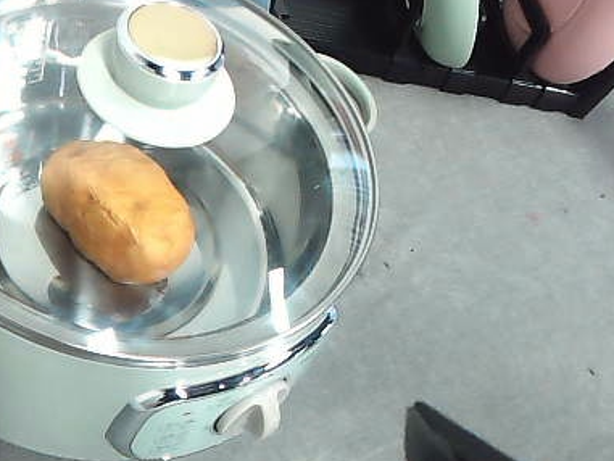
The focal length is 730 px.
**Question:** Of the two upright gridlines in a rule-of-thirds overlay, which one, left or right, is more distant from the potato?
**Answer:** right

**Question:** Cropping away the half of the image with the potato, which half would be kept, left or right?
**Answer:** right

